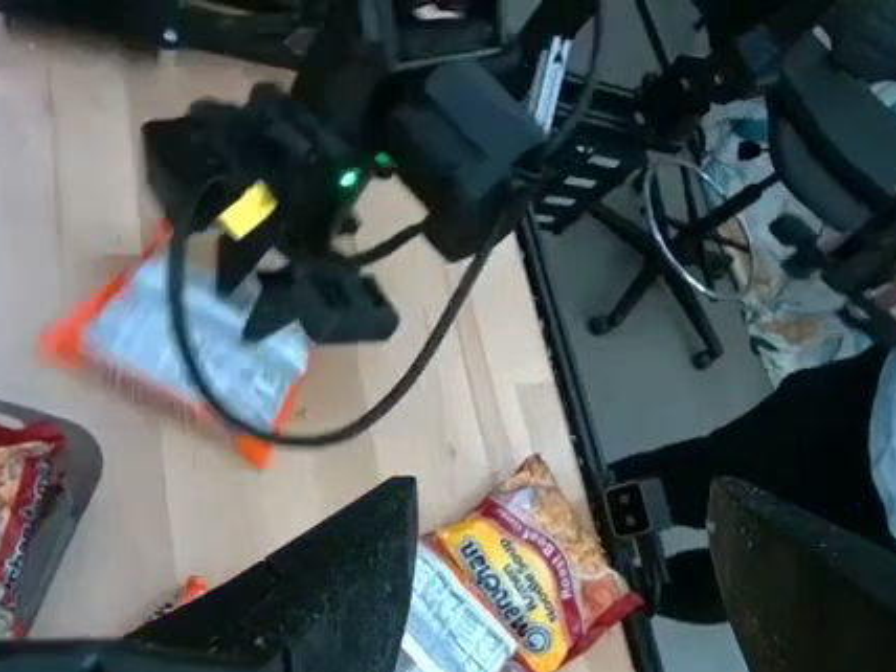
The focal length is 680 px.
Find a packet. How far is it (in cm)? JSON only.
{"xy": [526, 555], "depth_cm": 49.2}
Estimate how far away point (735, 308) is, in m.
2.449
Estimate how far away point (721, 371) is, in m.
2.274
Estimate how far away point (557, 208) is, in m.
0.911
